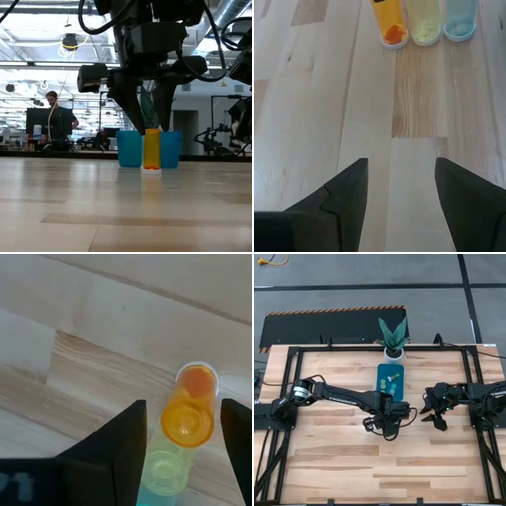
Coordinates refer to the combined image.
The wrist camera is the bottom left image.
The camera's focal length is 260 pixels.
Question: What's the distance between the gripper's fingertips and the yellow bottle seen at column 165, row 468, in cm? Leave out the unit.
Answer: 2.8

